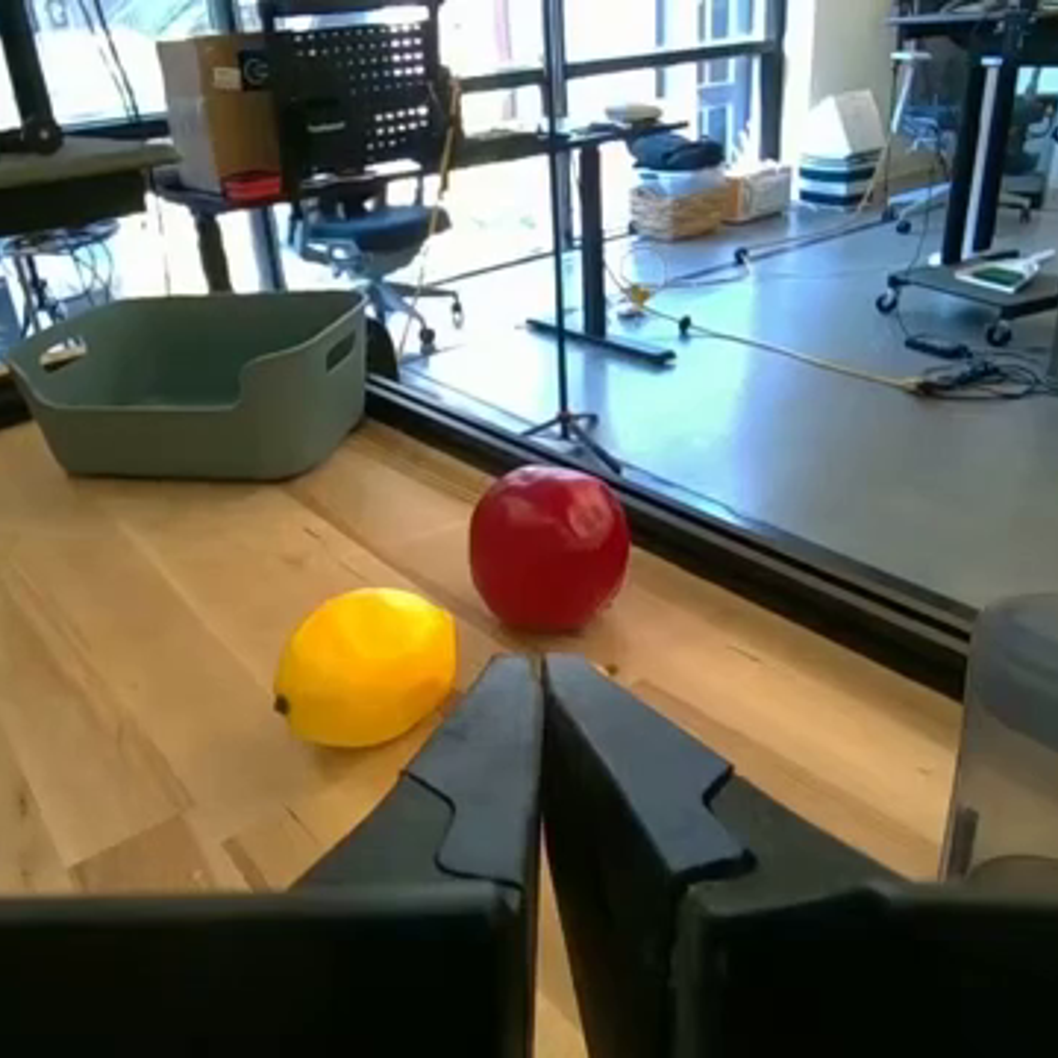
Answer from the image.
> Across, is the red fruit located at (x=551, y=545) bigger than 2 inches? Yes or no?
yes
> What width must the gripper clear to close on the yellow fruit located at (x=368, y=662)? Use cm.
It measures about 5.9 centimetres.
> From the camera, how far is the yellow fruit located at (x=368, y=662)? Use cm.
I'd say 31.7 centimetres.
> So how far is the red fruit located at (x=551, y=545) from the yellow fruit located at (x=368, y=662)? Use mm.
Just about 91 millimetres.
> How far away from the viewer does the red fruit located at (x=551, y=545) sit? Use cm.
Roughly 36.8 centimetres from the viewpoint.
